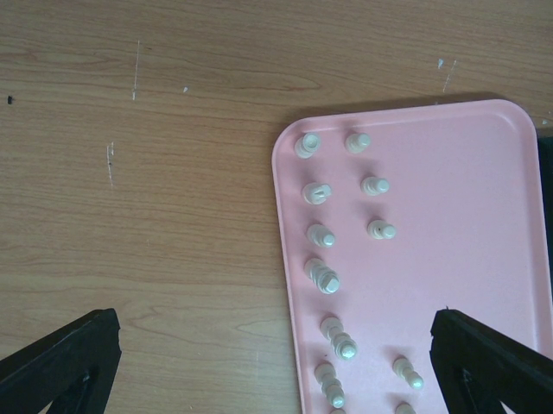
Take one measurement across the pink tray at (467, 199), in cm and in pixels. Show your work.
Real span ~ 22.2 cm
Edges: (285, 274), (547, 248)
Span in the image = sqrt((547 - 285)**2 + (274 - 248)**2) = 263 px
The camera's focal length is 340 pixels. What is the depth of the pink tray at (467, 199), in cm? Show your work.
Distance from the camera = focal length * real span / span in the image = 340 * 22.2 / 263 = 28.7 cm
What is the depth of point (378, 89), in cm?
27.9
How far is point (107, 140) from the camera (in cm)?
26.2
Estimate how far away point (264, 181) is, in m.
0.273
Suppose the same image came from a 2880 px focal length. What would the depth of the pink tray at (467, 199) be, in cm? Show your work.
Distance from the camera = focal length * real span / span in the image = 2880 * 22.2 / 263 = 243.1 cm
